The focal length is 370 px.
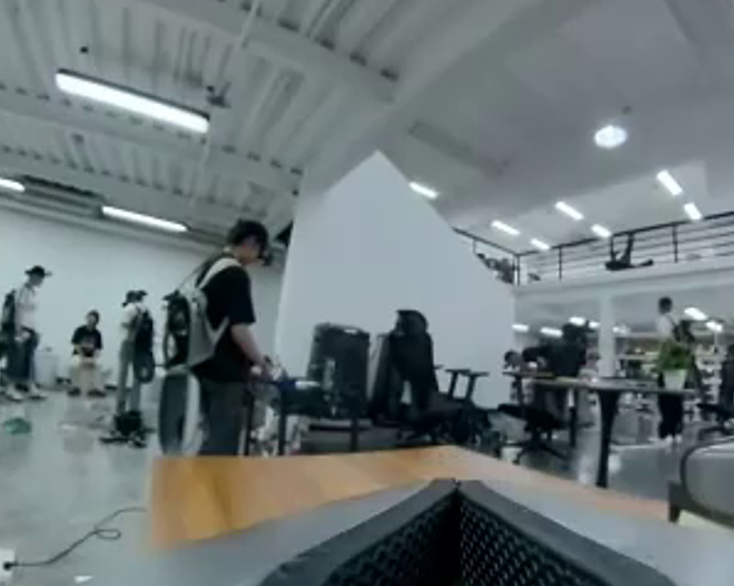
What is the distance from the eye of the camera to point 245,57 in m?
2.390

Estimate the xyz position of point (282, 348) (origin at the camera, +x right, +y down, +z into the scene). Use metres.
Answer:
(-0.798, 0.512, 3.504)

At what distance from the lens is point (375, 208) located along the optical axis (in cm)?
456.8

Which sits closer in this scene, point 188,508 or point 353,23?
point 188,508

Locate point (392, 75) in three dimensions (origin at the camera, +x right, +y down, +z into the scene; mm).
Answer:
(130, -1497, 2364)

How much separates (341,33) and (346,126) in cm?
94.3

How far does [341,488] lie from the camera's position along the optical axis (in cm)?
81.6

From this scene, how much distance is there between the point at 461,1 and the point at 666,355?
210.4 centimetres

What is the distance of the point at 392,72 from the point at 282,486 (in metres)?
2.498

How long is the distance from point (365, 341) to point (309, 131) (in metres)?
2.086

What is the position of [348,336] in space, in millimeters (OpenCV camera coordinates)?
(-190, 430, 3750)

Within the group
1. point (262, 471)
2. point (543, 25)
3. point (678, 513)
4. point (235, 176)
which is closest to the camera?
point (678, 513)

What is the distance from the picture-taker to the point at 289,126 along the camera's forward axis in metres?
3.205

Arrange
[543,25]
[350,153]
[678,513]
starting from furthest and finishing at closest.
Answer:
1. [350,153]
2. [543,25]
3. [678,513]

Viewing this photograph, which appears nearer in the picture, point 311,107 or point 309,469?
point 309,469

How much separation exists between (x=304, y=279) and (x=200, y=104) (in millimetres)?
1834

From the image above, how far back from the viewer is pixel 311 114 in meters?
2.983

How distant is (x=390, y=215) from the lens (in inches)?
185.19

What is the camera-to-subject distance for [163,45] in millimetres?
2288

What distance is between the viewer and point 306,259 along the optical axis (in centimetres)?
377.5

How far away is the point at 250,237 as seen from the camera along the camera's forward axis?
229.1cm

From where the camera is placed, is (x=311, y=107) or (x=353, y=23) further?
(x=311, y=107)

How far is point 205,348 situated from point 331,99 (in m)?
2.031
